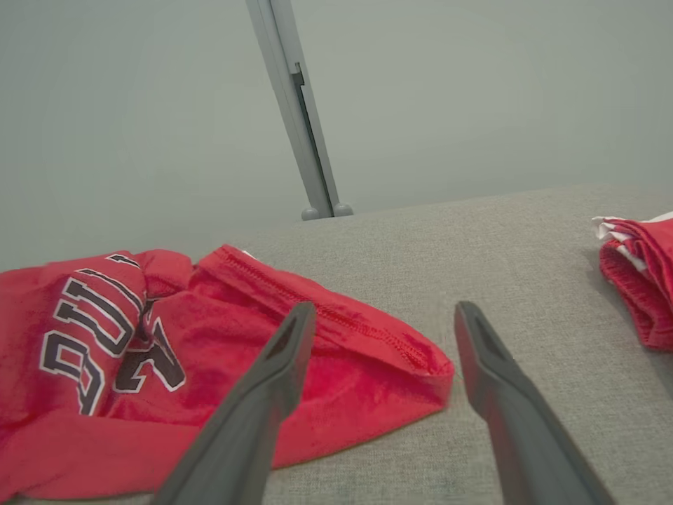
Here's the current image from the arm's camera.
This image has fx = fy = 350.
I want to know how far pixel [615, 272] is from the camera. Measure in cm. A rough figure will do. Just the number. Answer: 20
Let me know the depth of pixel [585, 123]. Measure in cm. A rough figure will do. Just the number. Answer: 59
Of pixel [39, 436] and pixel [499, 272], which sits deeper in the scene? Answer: pixel [499, 272]
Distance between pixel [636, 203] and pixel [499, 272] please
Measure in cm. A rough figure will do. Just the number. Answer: 19
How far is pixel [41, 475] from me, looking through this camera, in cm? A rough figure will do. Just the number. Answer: 19
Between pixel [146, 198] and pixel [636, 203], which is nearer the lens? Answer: pixel [636, 203]
